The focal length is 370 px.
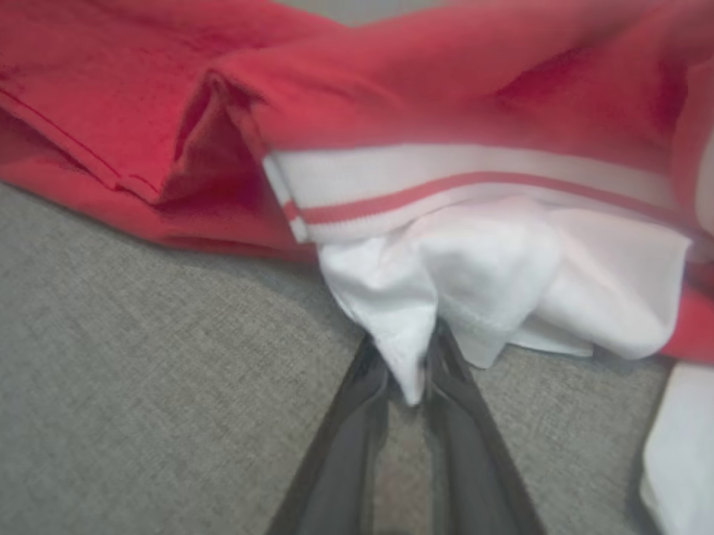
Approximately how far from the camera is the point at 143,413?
0.333ft

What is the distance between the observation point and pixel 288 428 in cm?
9.6

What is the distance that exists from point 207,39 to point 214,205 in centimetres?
6.3

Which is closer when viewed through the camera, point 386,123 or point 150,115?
point 386,123

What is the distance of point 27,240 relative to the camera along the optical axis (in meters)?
0.14

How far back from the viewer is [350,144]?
0.07 m

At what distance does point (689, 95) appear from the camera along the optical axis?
2.67 inches

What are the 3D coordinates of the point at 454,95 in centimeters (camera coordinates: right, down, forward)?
(2.1, -3.7, 7.7)

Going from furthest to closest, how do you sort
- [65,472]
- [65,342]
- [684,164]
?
[65,342], [65,472], [684,164]

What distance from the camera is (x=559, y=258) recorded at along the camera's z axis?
79 mm

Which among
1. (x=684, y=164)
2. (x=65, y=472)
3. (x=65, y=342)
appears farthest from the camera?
(x=65, y=342)

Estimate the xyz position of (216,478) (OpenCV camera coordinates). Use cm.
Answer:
(-3.3, 5.0, 9.1)

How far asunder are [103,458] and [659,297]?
0.14 m

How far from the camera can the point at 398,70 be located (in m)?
0.07

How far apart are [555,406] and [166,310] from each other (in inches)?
4.62

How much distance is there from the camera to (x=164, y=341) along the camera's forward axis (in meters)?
0.11

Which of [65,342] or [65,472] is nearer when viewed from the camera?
[65,472]

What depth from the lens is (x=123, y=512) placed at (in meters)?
0.09

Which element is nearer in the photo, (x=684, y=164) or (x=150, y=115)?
(x=684, y=164)

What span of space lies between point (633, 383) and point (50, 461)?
0.16 m

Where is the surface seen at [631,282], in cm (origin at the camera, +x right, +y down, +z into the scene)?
(6.4, 0.4, 7.9)

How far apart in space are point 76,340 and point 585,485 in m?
0.14
